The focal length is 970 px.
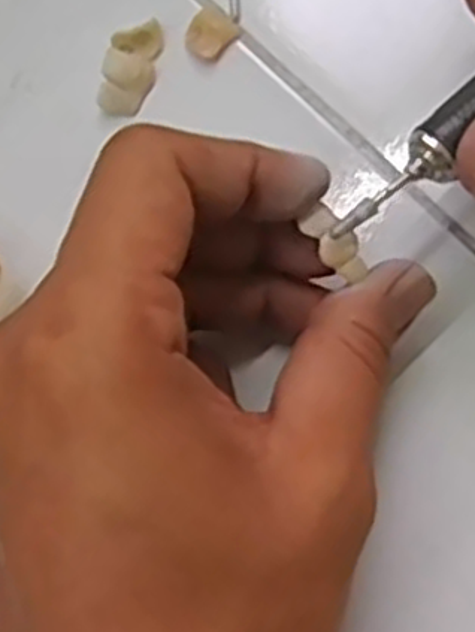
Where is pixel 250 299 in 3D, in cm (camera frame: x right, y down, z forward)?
(0.3, -0.4, 24.3)

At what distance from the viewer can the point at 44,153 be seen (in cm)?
27.9

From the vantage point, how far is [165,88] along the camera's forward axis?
282mm

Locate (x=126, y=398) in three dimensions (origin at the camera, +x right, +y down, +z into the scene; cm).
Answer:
(-2.0, 1.5, 17.7)

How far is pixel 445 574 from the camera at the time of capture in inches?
9.46

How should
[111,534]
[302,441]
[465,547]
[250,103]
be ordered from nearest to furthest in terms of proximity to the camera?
[111,534] < [302,441] < [465,547] < [250,103]

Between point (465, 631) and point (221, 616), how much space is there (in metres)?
0.08

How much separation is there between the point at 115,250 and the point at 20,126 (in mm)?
110

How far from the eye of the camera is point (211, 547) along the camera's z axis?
0.590 feet

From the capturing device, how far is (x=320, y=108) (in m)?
0.28

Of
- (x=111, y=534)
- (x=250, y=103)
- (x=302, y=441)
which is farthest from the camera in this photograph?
(x=250, y=103)

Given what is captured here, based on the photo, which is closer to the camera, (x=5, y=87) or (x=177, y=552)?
(x=177, y=552)

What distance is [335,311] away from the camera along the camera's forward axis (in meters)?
0.23

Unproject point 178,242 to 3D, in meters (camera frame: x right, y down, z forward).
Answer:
(-0.012, -0.015, 0.196)

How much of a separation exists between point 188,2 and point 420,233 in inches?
3.93

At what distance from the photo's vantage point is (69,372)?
0.580 feet

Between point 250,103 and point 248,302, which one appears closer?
point 248,302

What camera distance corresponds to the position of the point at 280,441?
19.9cm

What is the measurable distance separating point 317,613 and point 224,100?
152mm

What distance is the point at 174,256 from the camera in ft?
0.64

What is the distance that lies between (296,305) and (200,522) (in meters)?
0.08

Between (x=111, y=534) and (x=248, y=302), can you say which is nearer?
(x=111, y=534)

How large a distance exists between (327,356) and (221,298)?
0.120 ft
